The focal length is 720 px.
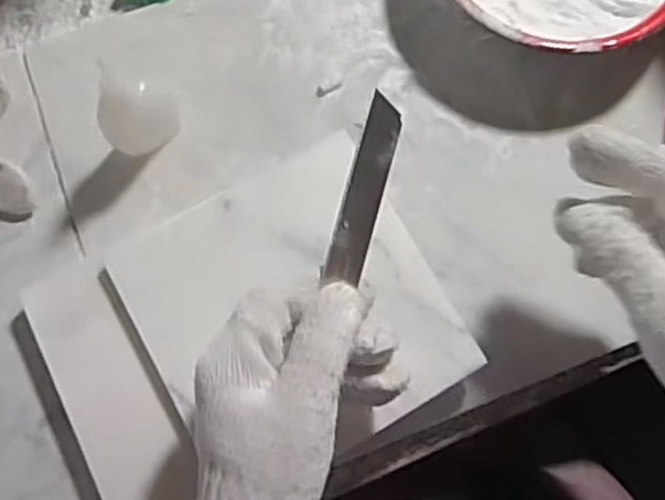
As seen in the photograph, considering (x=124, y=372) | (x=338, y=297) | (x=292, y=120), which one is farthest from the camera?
(x=292, y=120)

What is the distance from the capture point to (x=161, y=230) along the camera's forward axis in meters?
0.409

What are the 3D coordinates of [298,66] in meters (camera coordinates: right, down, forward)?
(-0.021, -0.117, 0.450)

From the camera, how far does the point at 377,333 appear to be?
333mm

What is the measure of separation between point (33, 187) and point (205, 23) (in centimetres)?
14.5

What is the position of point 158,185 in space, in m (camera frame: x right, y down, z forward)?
(-0.104, -0.040, 0.435)

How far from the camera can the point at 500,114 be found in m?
0.443

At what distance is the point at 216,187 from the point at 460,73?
0.553ft

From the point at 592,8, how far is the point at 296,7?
0.185 m

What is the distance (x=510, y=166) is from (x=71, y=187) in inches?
10.54

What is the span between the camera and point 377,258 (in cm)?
39.4

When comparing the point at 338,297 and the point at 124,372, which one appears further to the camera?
the point at 124,372

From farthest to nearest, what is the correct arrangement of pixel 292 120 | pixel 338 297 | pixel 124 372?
pixel 292 120
pixel 124 372
pixel 338 297

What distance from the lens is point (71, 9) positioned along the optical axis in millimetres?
474

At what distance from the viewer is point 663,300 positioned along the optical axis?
11.48 inches

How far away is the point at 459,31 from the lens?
1.481ft

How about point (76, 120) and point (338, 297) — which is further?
point (76, 120)

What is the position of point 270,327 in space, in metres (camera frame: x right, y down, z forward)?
(-0.027, 0.033, 0.320)

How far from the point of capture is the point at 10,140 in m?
0.441

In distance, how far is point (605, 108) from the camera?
0.442 metres

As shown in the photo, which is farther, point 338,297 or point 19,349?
point 19,349

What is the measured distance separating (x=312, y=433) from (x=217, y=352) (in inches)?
2.13

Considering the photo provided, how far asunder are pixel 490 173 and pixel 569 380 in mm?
131
